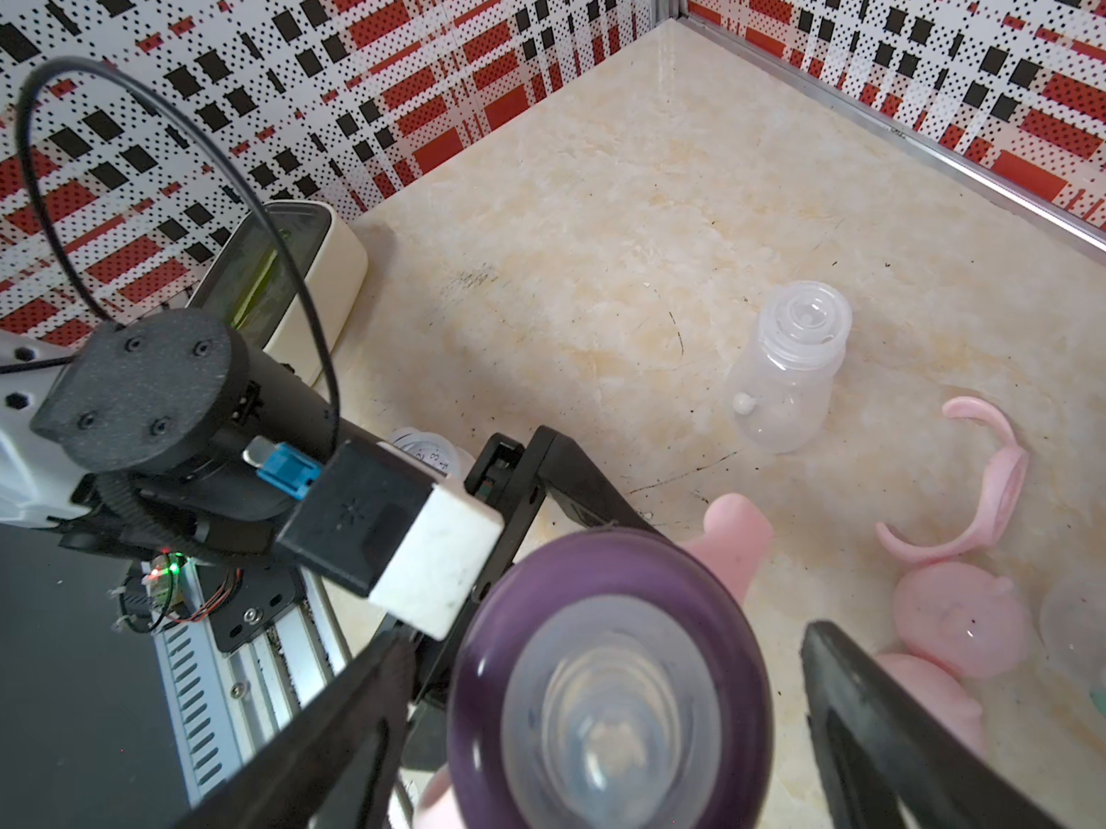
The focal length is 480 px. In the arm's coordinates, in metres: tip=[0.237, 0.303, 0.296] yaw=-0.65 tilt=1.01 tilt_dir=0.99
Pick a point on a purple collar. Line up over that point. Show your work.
Purple collar: at (614, 559)
Going straight down, the gripper lands at: (603, 668)
Gap right in the picture ≈ 0.002 m
Gap up in the picture ≈ 0.018 m
Picture right, in the arm's axes = (cos(yaw), sin(yaw)) = (cos(-0.65), sin(-0.65)) = (0.796, -0.605)
Picture up, in the arm's axes = (-sin(yaw), cos(yaw)) = (0.605, 0.796)
Move = gap right × picture right + gap up × picture up = 0.002 × (0.796, -0.605) + 0.018 × (0.605, 0.796) = (0.012, 0.013) m
Goal = tip + move = (0.237, 0.303) + (0.012, 0.013) = (0.249, 0.316) m
Length of the move = √(0.012² + 0.013²) = 0.018 m
Lined up before moving (within 0.02 m)? 0.018 < 0.02, so yes
